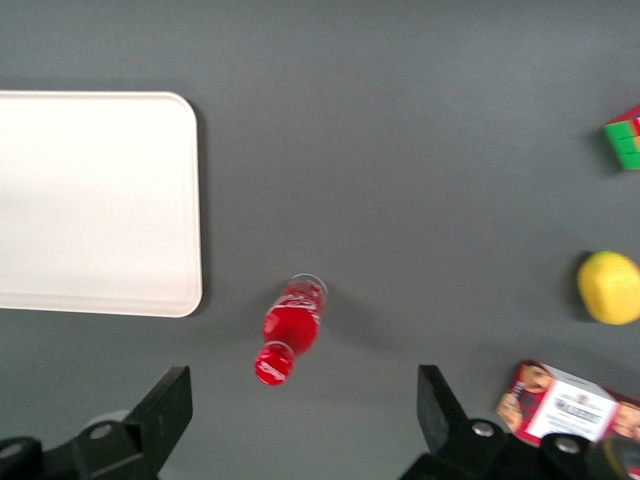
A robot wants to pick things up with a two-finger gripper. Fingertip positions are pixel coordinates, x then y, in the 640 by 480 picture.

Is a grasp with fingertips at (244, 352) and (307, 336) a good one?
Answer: Yes

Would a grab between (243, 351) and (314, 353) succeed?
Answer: Yes

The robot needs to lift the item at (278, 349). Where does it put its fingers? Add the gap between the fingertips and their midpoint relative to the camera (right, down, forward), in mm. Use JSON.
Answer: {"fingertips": [[250, 340], [307, 363]], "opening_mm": 51, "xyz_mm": [-38, 92, 318]}

